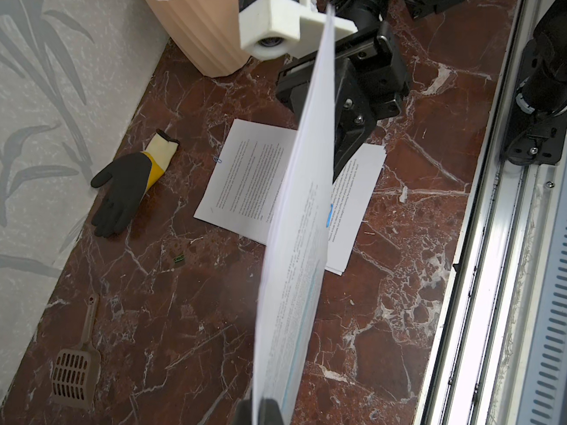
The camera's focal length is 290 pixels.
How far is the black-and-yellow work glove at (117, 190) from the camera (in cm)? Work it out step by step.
Real span ≈ 23.9 cm
Edges: (94, 225), (159, 130)
Span in pixels = √((159 − 94)² + (225 − 130)²) = 115 px
Distance from the camera = focal length × real span / span in pixels = 290 × 23.9 / 115 = 60.3 cm
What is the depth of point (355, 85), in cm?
23.1
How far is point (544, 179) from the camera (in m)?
0.420
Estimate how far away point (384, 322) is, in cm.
43.5
